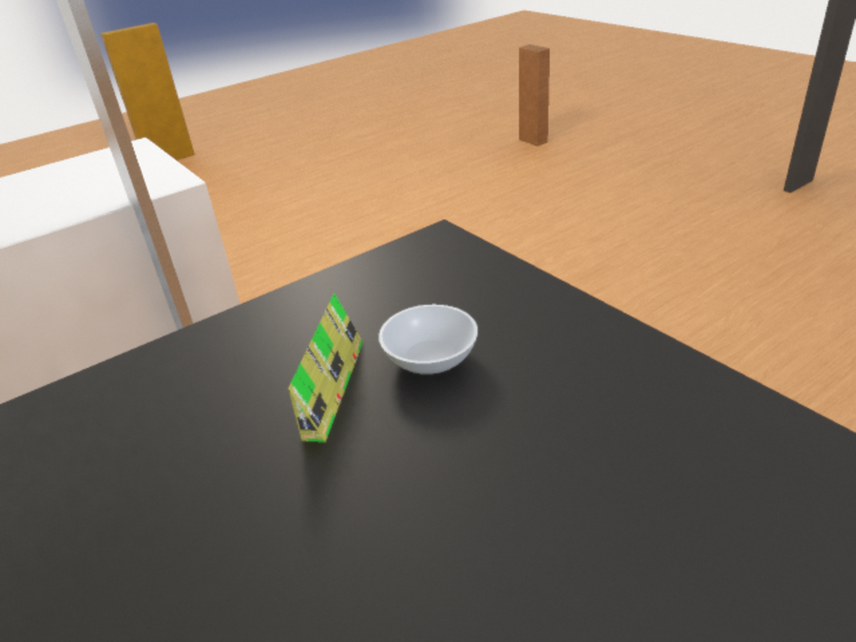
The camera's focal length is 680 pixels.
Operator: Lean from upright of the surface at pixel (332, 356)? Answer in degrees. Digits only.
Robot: 19
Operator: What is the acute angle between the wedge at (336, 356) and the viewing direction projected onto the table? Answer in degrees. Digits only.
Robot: 12
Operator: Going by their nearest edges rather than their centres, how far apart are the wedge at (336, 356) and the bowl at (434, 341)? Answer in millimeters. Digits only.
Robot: 35
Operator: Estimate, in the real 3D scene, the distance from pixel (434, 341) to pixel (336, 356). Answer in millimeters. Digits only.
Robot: 101
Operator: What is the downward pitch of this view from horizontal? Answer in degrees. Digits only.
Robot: 35
